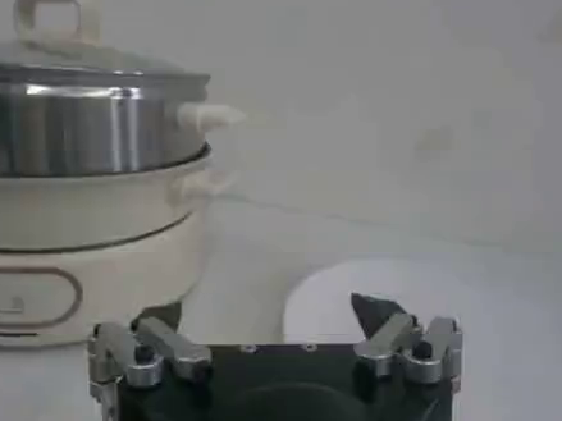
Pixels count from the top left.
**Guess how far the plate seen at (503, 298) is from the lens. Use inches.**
Approximately 19.6 inches.

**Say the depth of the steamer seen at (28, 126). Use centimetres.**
Around 26.4 centimetres.

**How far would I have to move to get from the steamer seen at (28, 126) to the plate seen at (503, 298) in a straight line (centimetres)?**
Straight line: 50.8 centimetres.

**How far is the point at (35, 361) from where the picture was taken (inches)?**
I'd say 12.6 inches.

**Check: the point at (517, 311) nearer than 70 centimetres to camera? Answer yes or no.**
Yes.

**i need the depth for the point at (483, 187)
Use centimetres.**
65.5 centimetres, roughly.

